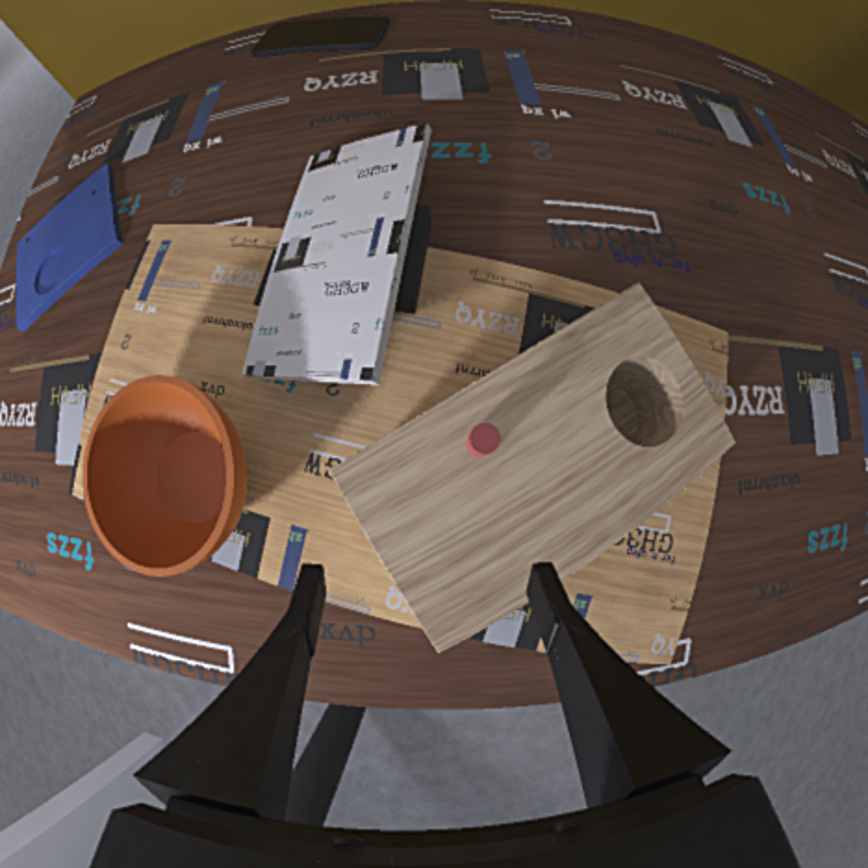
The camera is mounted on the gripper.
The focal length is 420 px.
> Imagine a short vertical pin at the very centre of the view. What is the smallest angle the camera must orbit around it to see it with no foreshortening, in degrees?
83
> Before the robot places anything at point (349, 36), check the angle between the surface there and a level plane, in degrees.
2
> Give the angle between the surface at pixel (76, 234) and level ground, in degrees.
0
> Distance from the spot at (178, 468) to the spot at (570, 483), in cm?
22.9
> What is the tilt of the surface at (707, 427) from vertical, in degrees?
90
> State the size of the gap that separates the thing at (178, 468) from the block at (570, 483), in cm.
5.1
